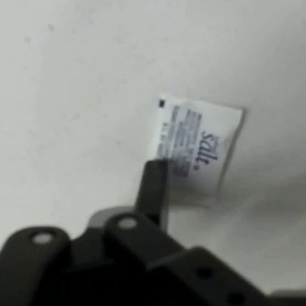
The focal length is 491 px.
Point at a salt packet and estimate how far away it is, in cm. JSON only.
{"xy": [202, 128], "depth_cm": 15.5}
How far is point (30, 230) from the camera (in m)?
0.111
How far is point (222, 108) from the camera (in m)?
0.153
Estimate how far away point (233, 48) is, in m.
0.146
